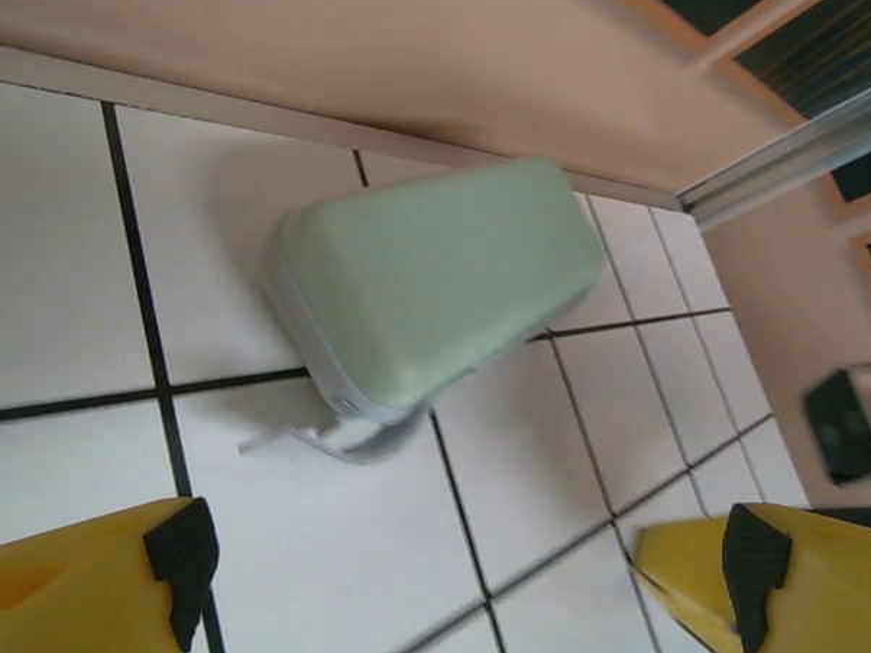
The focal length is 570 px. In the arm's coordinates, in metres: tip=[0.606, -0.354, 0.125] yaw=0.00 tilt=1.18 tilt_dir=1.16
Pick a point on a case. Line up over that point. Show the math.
Case: at (436, 281)
Spot straight below the gripper: (214, 586)
Error right in the image: about 0.035 m
Error up in the image: about 0.095 m
Image right, in the arm's axes = (cos(yaw), sin(yaw)) = (cos(0.00), sin(0.00)) = (1.000, 0.000)
Image up, in the arm's axes = (-sin(yaw), cos(yaw)) = (0.000, 1.000)
Move = error right * image right + error up * image up = 0.035 * (1.000, 0.000) + 0.095 * (0.000, 1.000) = (0.035, 0.095) m
Goal = tip + move = (0.606, -0.354) + (0.035, 0.095) = (0.641, -0.259) m
Length of the move = sqrt(0.035^2 + 0.095^2) = 0.101 m
Lined up before the move (within 0.02 m)? 0.101 >= 0.02, so no
